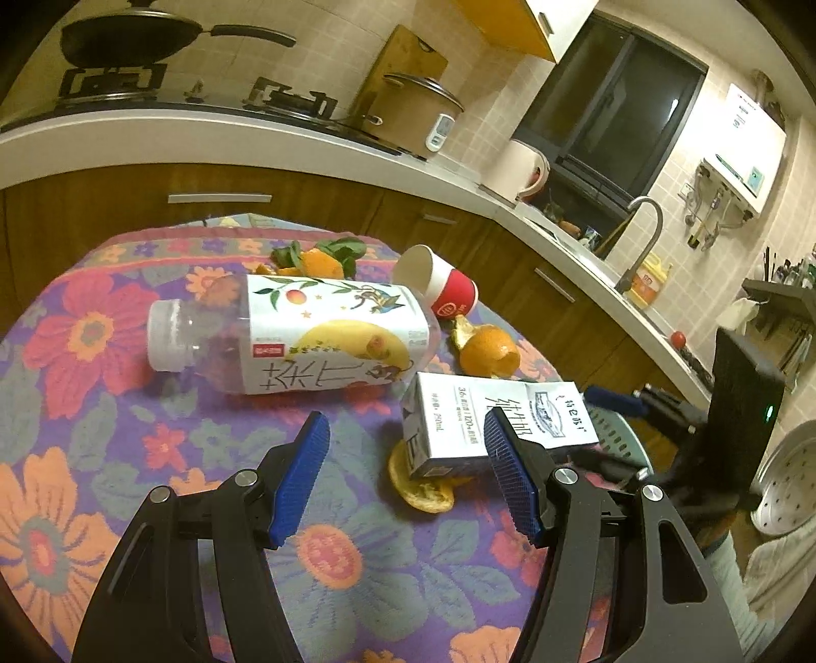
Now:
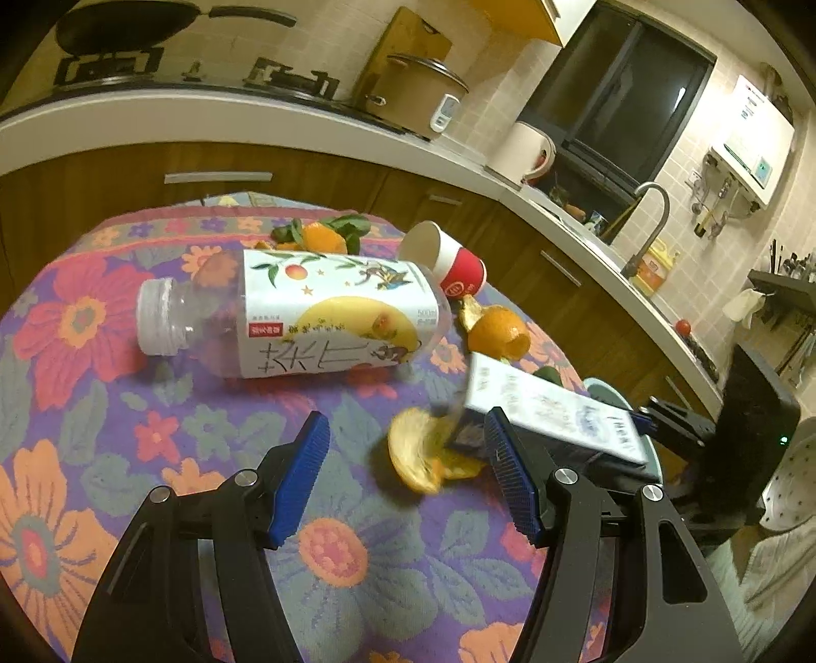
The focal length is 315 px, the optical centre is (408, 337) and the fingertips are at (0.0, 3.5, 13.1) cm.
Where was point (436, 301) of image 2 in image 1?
[426, 323]
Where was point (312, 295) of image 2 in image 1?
[311, 318]
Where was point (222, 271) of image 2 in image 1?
[224, 292]
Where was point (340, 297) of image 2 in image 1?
[337, 320]
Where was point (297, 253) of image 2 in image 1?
[297, 278]
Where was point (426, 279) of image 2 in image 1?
[417, 302]
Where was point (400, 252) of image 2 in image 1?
[394, 274]
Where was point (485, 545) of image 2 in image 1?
[475, 553]
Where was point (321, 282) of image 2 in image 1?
[319, 306]
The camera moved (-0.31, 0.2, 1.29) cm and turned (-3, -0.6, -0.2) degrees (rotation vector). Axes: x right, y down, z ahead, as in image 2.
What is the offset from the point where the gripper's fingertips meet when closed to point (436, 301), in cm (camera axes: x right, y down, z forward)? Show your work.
In image 1: (426, 323)
Lens distortion: small
Corrected for the turn = (426, 323) rotated by (3, 0.6, 0.2) degrees = (429, 306)
Parallax in x = 429 − 436 = -7 px, too small to triangulate
Estimated depth ≈ 19.2 cm
Right of the camera = (x − centre x) × depth / focal length = (436 − 408) × 19.2 / 315 = 1.7 cm
Down from the camera = (y − centre y) × depth / focal length = (301 − 337) × 19.2 / 315 = -2.2 cm
Offset = (right, down, depth) − fingertips = (1.7, -2.2, 19.2) − (0.0, 3.5, 13.1) = (1.7, -5.7, 6.1) cm
Between the fingers? no
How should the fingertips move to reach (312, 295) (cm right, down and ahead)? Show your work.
In image 1: (311, 318)
Lens distortion: small
Corrected for the turn = (311, 318) rotated by (3, 0.6, 0.2) degrees = (314, 301)
Parallax in y = 301 − 295 = 6 px, too small to triangulate
Estimated depth ≈ 14.7 cm
Right of the camera ≈ -4.6 cm
Down from the camera ≈ -2.1 cm
Offset = (right, down, depth) − fingertips = (-4.6, -2.1, 14.7) − (0.0, 3.5, 13.1) = (-4.6, -5.6, 1.6) cm
Between the fingers? no
